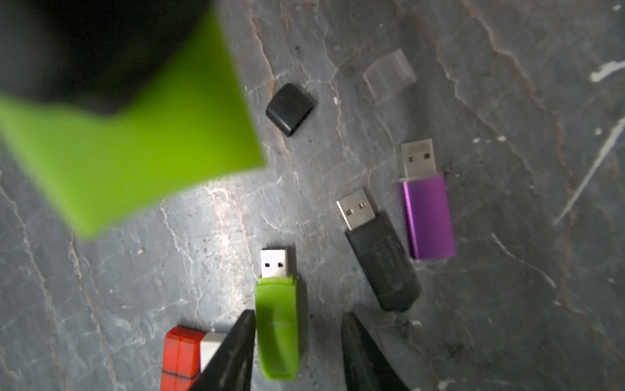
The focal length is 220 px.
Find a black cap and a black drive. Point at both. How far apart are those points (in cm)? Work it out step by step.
Black cap: pixel (290, 108), depth ≈ 9.3 cm
Black drive: pixel (378, 251), depth ≈ 9.1 cm
Offset in the image plane ≈ 6.7 cm
Depth offset = 9.3 - 9.1 = 0.2 cm
Distance = √(offset in the image plane² + depth offset²) = √(6.7² + 0.2²) = 6.7 cm
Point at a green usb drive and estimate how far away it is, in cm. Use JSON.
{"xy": [277, 322], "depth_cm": 9.3}
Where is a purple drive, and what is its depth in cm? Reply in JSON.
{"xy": [428, 216], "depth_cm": 8.9}
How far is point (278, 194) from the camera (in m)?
0.10
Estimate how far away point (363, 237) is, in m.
0.09
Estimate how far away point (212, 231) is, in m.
0.11
